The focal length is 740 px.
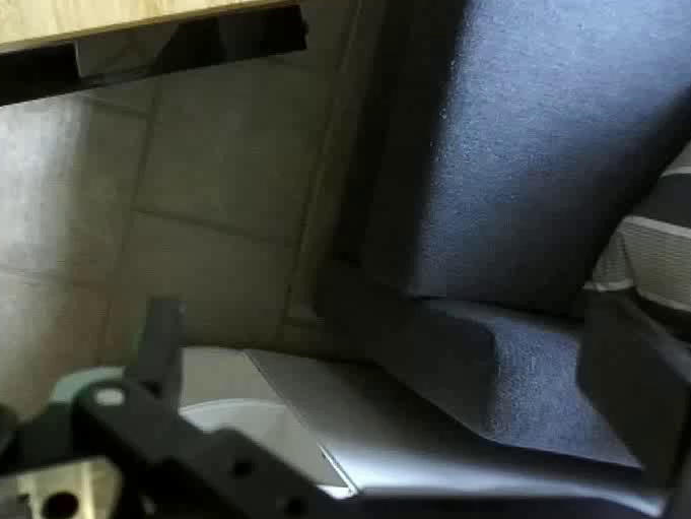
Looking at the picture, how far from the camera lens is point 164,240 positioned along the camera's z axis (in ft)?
4.124

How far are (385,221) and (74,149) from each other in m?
0.547

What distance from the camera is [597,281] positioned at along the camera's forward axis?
3.303 feet

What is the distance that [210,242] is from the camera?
1.284 meters

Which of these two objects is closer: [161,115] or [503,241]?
[503,241]

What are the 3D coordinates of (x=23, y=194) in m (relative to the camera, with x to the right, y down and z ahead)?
(-0.530, -0.107, 1.168)

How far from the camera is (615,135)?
3.202ft

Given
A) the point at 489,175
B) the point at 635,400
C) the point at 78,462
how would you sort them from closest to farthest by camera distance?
the point at 78,462 → the point at 635,400 → the point at 489,175

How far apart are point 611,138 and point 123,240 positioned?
759mm

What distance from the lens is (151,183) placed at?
1.234 meters

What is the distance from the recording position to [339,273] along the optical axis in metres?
1.210

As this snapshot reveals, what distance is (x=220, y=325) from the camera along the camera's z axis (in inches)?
51.72

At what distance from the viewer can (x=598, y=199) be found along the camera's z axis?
98.4 centimetres

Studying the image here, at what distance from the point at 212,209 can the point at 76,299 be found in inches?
11.02

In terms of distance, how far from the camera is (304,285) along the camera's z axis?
4.436ft

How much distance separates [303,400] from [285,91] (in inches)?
21.31

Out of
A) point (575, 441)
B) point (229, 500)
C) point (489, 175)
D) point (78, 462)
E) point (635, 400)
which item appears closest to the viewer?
point (229, 500)

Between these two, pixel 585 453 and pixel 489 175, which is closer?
pixel 585 453

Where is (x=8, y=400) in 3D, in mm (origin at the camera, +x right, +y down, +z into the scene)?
(-576, 243, 1215)

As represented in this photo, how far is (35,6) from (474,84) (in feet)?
1.778

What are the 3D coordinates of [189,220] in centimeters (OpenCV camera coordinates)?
(-27.1, -6.7, 126.6)

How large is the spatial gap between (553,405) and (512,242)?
0.760 feet

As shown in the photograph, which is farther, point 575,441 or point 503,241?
point 503,241
